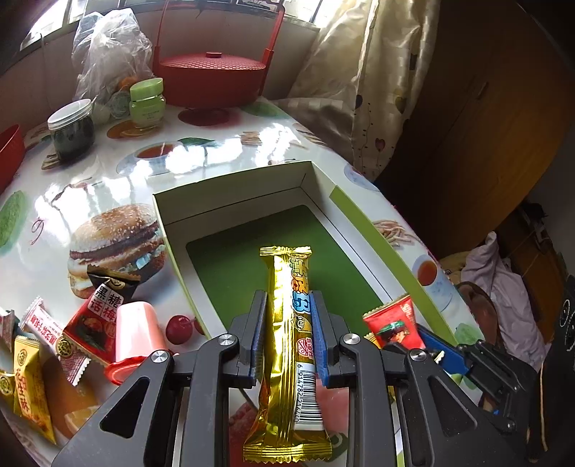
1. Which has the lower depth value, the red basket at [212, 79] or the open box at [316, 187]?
the open box
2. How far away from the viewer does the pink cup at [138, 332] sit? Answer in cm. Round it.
9 centimetres
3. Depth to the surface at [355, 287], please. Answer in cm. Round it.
17 centimetres
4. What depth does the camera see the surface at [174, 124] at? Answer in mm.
251 millimetres
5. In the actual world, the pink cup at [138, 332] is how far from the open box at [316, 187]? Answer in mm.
188 millimetres
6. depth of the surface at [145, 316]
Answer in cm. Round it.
10 centimetres
